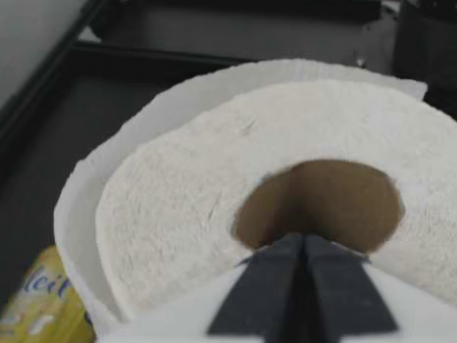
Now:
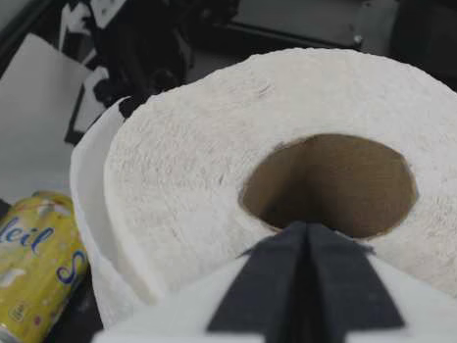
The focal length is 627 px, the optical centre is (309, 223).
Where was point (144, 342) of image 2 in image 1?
on the gripper
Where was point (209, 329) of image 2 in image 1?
on the gripper
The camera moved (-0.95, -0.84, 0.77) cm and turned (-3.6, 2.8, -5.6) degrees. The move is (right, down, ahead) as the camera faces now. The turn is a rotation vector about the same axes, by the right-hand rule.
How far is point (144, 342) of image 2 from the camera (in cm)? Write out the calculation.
Same point in image 1: it moves with the camera, so can't triangulate
Estimated depth ≈ 6.8 cm
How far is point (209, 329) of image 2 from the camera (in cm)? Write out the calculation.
Same point in image 1: it moves with the camera, so can't triangulate
Estimated depth ≈ 7.1 cm
